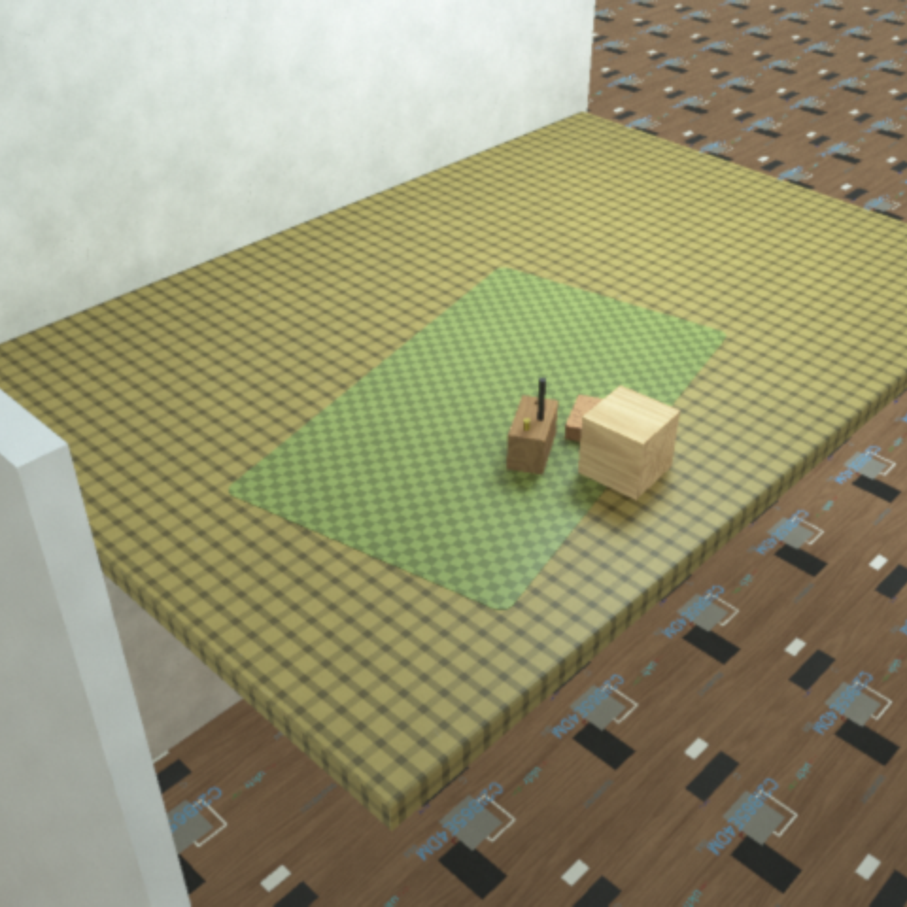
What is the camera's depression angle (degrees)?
38°.
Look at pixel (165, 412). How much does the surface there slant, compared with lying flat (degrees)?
0°.
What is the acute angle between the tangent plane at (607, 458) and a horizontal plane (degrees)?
90°.
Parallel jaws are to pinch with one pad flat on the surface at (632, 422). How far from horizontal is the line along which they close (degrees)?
90°.
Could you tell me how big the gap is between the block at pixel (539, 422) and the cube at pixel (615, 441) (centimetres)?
3.0 cm.
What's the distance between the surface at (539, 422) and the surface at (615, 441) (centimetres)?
8.0 cm.
